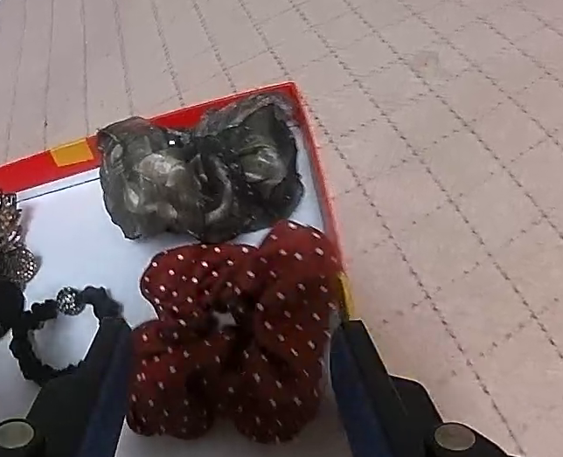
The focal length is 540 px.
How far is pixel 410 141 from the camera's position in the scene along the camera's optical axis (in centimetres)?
27.2

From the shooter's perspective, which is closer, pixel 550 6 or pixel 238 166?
pixel 238 166

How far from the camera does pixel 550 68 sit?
0.279 m

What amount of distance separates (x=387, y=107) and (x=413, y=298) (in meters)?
0.118

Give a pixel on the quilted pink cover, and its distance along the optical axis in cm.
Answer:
(546, 133), 25.3 cm

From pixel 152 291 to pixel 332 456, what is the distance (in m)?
0.094

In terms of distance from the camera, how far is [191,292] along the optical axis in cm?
20.1

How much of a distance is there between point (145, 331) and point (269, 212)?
0.237 ft

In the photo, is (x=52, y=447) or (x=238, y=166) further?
(x=238, y=166)

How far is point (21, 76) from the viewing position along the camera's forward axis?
1.390ft

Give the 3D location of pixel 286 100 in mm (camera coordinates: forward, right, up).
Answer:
(249, 3, 60)

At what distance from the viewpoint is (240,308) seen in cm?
18.5

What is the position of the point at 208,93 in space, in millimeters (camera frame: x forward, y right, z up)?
(335, -46, 86)

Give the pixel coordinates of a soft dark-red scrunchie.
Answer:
(232, 334)

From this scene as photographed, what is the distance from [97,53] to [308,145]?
0.816ft

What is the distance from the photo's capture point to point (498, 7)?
0.326 metres

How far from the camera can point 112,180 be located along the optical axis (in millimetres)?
221

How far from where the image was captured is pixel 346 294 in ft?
0.623

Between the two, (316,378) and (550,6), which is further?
(550,6)
